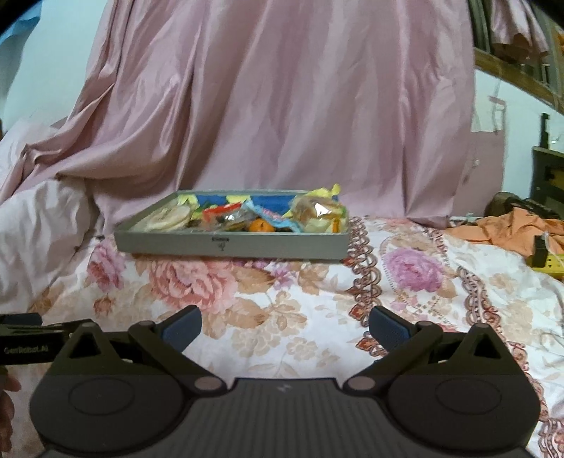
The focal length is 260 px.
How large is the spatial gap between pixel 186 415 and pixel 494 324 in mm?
395

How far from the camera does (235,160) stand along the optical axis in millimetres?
619

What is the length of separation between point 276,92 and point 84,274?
0.58 m

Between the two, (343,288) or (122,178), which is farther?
(122,178)

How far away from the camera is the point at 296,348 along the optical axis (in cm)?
28.3

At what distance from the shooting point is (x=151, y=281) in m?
0.37

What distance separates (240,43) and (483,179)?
0.85 meters

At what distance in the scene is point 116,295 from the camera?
0.35 metres

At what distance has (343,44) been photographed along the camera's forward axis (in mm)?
456

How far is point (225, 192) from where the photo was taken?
0.55 m

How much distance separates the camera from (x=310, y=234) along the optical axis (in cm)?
31.6

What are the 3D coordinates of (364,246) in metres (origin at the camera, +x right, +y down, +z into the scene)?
(0.116, 0.002, 0.371)

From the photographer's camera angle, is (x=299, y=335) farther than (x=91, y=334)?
Yes

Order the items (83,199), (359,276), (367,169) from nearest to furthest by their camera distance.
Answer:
(359,276) < (83,199) < (367,169)

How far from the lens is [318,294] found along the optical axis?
0.36 meters

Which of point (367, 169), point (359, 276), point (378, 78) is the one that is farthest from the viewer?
point (367, 169)

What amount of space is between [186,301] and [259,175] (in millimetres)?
380

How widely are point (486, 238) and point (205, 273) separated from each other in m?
0.61

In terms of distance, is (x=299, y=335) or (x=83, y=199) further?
(x=83, y=199)

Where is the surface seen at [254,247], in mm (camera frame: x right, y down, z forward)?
(-39, 3, 329)

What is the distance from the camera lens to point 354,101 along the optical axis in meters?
0.54

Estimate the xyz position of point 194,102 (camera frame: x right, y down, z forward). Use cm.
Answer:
(-19.5, -30.4, 47.5)

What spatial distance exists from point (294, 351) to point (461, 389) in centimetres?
25.1
